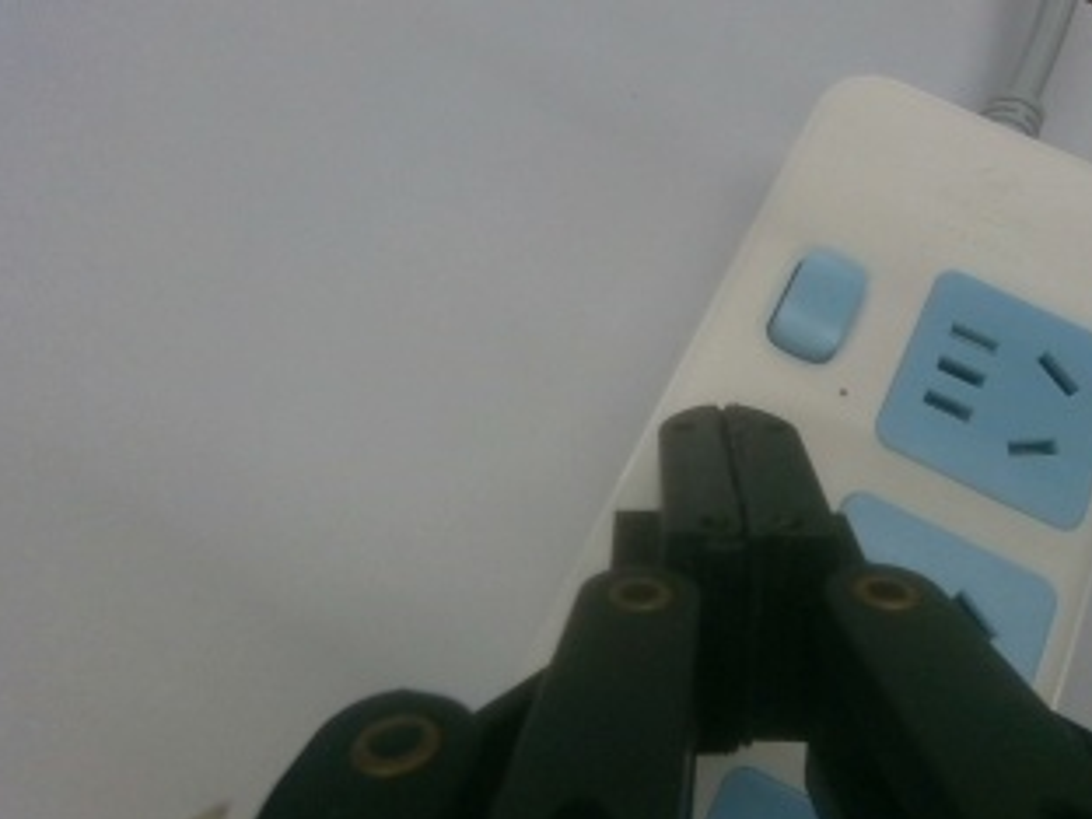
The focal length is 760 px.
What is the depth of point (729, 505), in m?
0.081
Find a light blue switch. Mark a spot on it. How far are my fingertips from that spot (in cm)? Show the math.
Where the fingertips would meet: pixel (713, 463), depth: about 11.2 cm
Light blue switch: pixel (813, 306), depth: about 12.6 cm
Ahead = object depth - fingertip depth = 12.6 - 11.2 = 1.4 cm
Right of the fingertips: about 1.8 cm
Down from the fingertips: about -2.5 cm
Total distance = sqrt(ahead^2 + right^2 + down^2) = sqrt(1.4^2 + 1.8^2 + (-2.5)^2) = 3.4 cm
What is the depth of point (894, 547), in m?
0.115
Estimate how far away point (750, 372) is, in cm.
12.3
